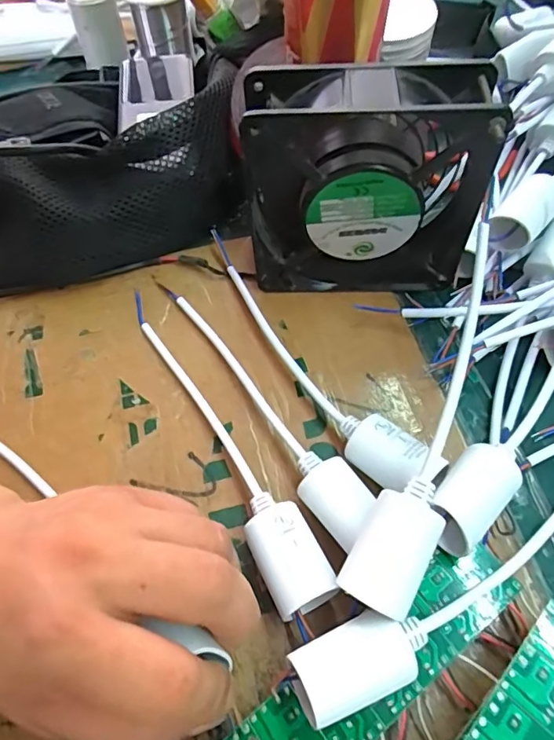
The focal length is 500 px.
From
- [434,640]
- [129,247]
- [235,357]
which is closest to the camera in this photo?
[434,640]

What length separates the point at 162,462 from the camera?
264 millimetres

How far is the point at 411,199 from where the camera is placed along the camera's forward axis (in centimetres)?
25.3

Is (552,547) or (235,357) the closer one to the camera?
(552,547)

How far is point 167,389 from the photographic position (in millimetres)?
288

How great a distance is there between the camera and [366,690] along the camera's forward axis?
0.183 m

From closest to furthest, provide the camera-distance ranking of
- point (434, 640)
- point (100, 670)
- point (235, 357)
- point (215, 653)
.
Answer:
point (100, 670) → point (215, 653) → point (434, 640) → point (235, 357)

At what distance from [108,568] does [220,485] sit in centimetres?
9.8

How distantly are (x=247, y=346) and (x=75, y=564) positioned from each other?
0.539ft

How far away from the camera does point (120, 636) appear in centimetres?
15.4

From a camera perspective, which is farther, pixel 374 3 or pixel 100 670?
pixel 374 3

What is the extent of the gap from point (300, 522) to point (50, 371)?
6.93 inches

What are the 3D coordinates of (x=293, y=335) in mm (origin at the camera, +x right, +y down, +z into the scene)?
(10, -21, 305)

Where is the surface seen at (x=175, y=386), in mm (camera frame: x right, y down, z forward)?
(-59, 9, 289)

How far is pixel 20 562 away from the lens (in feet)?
0.556

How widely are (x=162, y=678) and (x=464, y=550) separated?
13.2 cm

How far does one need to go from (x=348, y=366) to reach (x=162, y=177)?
0.164m

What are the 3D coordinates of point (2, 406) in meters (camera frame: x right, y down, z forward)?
(-0.157, 0.021, 0.287)

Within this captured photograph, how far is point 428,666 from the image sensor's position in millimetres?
202

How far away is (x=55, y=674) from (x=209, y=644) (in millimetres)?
53

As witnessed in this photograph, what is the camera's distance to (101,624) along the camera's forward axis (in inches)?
6.11

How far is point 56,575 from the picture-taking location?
162 millimetres

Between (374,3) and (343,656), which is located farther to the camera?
(374,3)
